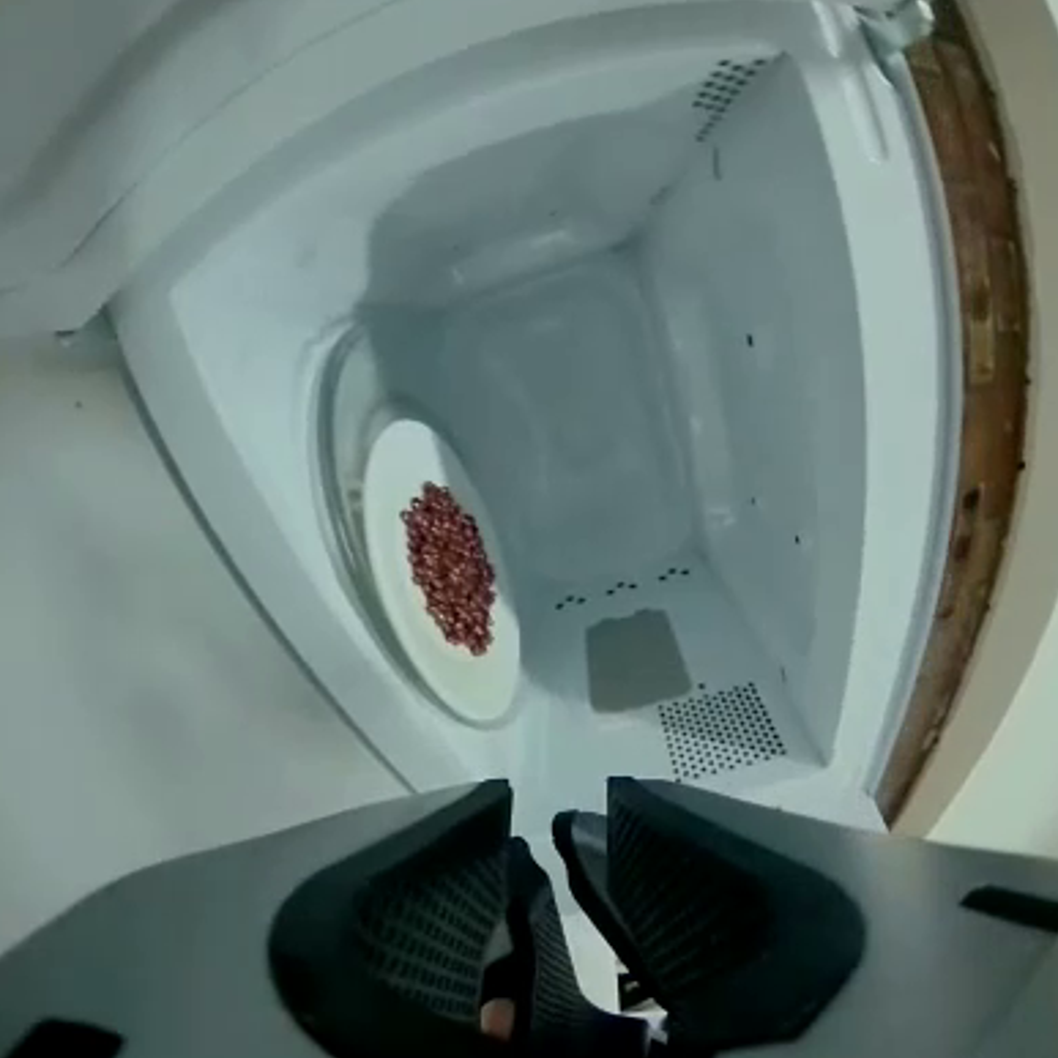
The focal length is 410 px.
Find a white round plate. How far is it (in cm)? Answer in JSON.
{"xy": [474, 684], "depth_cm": 19.6}
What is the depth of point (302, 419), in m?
0.132
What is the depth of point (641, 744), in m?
0.238
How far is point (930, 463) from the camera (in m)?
0.095
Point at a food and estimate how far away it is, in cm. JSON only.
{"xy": [449, 561], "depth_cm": 19.7}
